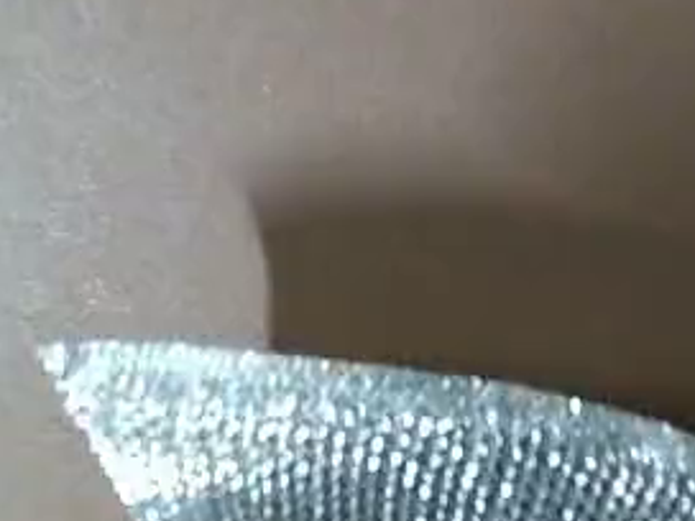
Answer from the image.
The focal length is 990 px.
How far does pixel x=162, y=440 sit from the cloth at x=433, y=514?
3.7 cm.
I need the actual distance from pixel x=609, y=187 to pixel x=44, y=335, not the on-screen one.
8.5 cm.
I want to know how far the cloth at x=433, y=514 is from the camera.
12.4 cm.
